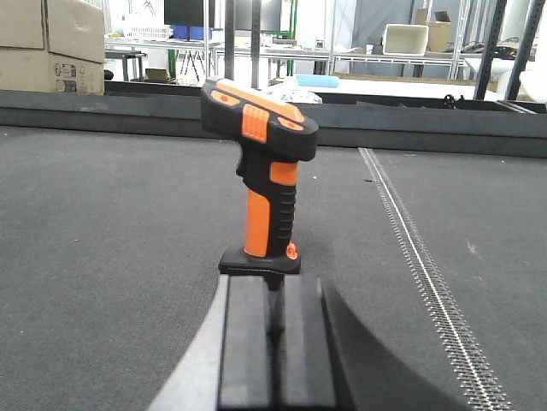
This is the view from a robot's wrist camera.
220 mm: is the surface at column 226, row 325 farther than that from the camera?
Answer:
No.
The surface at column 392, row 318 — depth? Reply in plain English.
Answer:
Estimated at 374 mm.
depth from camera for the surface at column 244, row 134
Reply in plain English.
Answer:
It's 348 mm away.
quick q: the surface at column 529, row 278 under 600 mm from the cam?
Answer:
Yes.
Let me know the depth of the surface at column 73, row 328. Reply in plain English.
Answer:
343 mm, roughly.
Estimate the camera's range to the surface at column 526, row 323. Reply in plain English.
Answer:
Looks like 374 mm.
